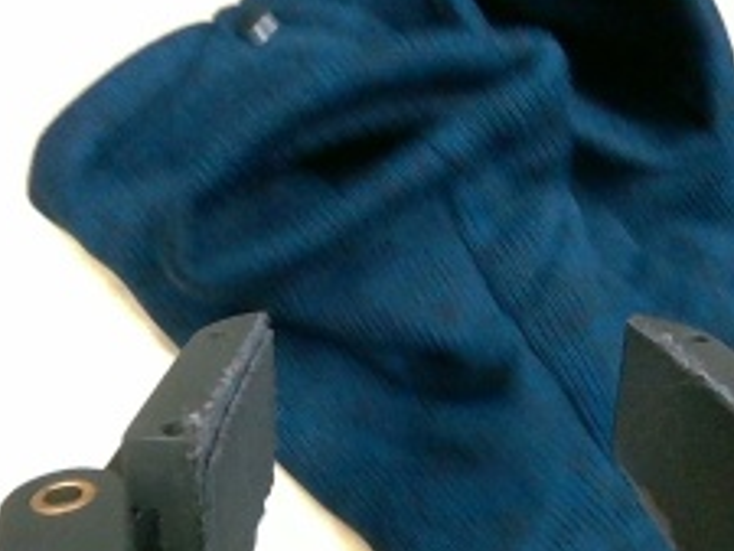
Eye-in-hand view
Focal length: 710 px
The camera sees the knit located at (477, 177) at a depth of 19 cm.
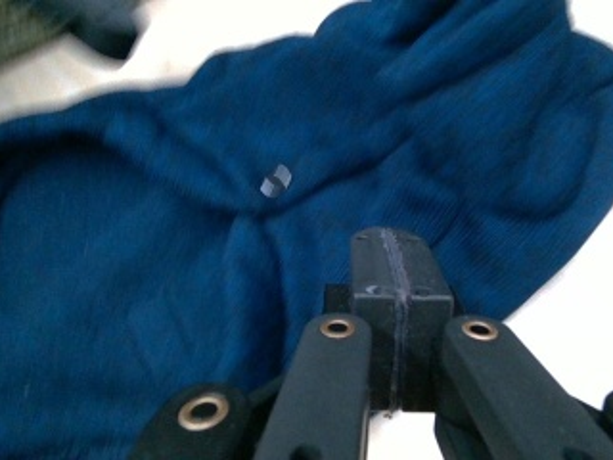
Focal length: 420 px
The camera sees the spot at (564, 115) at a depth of 19 cm.
